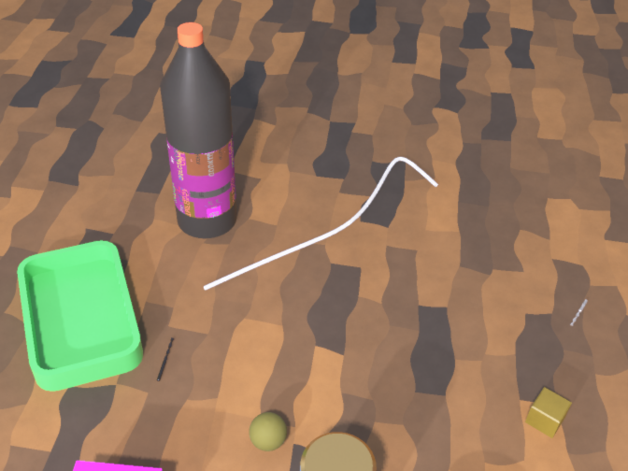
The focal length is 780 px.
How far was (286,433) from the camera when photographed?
34.32 inches

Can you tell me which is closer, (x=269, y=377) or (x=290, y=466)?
(x=290, y=466)

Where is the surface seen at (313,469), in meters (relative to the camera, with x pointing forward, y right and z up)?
(0.748, 0.000, -0.225)

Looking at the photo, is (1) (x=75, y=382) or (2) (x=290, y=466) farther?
(1) (x=75, y=382)

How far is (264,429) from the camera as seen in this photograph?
85.7 cm

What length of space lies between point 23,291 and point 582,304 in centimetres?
73.6

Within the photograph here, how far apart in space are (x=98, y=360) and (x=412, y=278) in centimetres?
43.1

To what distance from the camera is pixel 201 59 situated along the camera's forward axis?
948 millimetres

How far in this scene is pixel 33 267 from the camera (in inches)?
41.22

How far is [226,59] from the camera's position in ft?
4.794

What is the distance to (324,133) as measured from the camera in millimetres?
1308

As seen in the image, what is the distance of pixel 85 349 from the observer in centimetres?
97.2

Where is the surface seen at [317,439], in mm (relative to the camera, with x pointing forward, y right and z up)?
(771, 3, -202)

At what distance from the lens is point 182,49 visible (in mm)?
941

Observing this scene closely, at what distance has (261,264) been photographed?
1085 millimetres

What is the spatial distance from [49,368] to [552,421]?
59.9cm

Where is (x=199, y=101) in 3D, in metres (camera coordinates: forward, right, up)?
(0.959, -0.141, 0.165)

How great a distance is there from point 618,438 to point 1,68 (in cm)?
118.3

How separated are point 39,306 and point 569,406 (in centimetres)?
67.2

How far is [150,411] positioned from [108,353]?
10.2 cm
